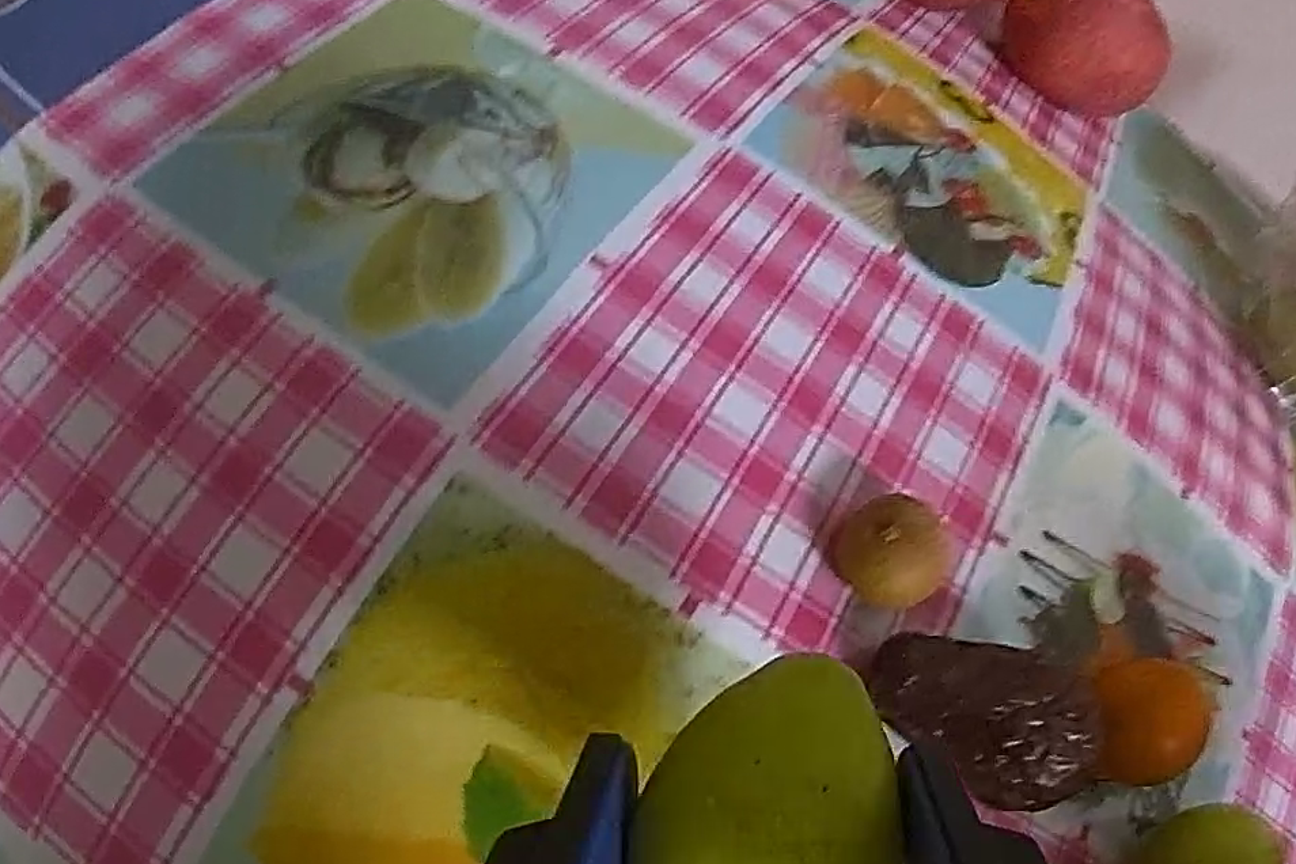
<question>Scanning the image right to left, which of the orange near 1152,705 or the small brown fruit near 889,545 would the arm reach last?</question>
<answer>The small brown fruit</answer>
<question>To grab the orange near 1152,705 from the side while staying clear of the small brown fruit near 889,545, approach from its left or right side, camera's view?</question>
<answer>Right</answer>
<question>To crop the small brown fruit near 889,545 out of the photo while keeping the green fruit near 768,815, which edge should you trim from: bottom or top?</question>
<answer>Top</answer>
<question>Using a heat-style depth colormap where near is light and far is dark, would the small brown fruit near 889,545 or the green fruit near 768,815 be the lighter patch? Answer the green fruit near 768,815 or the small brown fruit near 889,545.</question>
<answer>The green fruit</answer>
